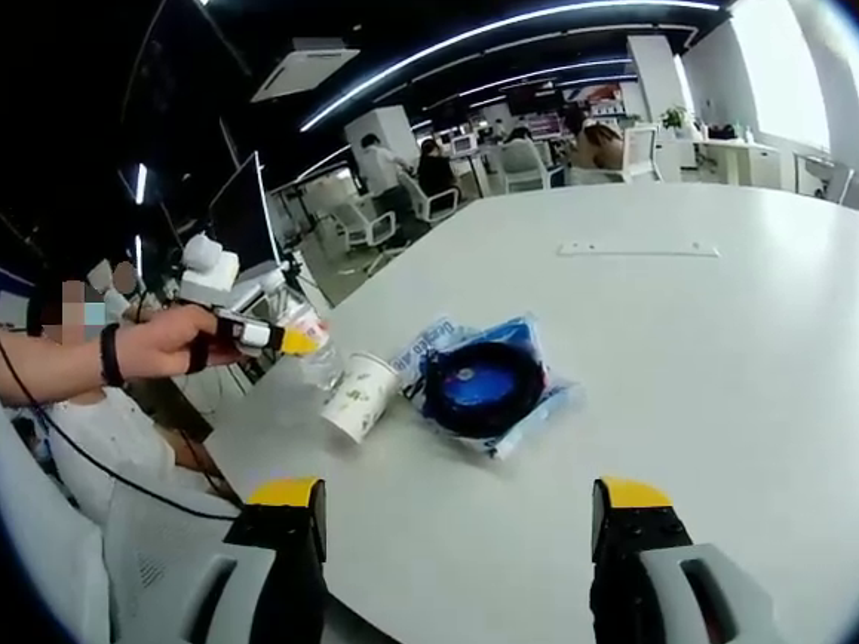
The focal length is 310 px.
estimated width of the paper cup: 51 millimeters
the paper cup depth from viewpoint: 300 millimeters
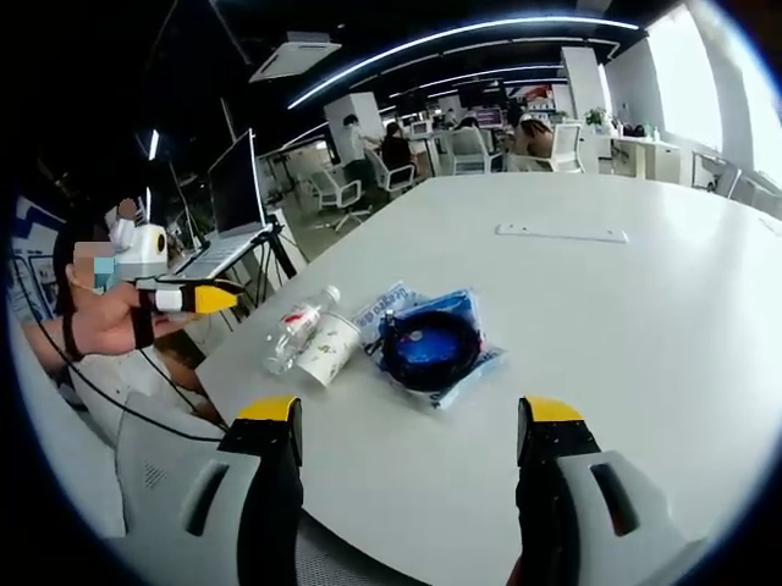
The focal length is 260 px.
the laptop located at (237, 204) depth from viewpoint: 541 millimeters
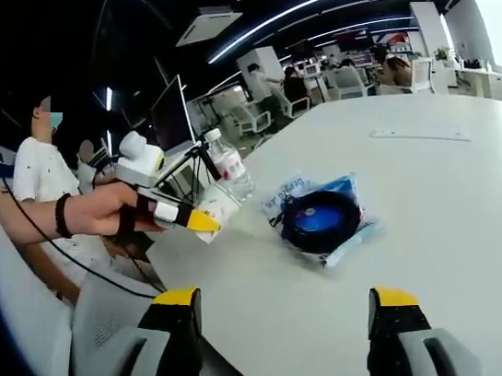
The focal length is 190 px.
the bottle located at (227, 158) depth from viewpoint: 388 millimeters
